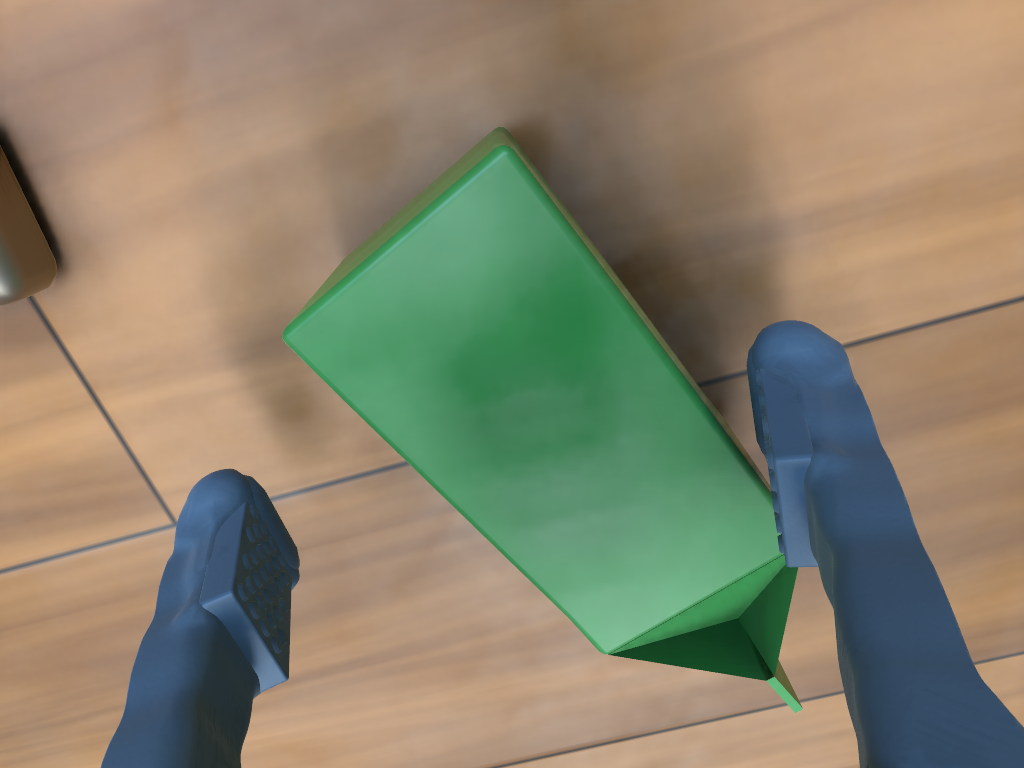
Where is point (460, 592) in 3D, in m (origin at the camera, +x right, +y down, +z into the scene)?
(-0.016, 0.063, 0.193)

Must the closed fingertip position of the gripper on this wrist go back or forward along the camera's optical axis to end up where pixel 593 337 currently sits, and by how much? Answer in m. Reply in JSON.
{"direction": "back", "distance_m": 0.029}

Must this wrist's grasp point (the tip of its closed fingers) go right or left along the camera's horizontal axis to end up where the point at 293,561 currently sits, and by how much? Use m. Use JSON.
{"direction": "left", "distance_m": 0.046}

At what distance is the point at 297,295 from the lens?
0.500 feet

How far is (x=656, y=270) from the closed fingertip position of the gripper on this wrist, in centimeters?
5.8

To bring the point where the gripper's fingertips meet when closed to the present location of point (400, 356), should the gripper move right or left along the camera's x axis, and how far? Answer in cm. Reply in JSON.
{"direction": "left", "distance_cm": 1.8}

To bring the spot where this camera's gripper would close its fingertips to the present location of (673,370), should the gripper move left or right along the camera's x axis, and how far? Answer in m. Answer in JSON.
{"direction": "right", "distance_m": 0.029}

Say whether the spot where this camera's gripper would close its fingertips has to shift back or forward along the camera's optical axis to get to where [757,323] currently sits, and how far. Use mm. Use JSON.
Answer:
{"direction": "forward", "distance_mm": 24}

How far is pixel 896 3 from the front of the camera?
0.130 m

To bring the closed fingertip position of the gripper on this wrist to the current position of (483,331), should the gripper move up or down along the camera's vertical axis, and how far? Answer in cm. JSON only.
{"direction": "up", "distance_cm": 2.3}

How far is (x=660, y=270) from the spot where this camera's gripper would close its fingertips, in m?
0.058

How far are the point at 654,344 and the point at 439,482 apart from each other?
1.83 inches

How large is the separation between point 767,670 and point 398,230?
0.434ft

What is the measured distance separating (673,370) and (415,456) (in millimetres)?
48

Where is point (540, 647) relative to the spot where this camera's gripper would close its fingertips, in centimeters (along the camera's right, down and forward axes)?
(1.0, 7.0, 6.9)

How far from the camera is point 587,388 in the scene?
0.361 ft

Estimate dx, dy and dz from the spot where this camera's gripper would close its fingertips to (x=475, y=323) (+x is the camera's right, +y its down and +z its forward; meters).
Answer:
(-0.005, -0.025, -0.030)

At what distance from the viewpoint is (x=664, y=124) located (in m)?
0.139

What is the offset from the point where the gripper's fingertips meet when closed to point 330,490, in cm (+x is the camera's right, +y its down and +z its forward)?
(-4.9, 1.5, 4.1)

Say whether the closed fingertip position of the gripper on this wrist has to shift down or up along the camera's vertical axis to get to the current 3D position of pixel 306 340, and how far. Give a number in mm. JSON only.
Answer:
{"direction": "up", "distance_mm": 22}
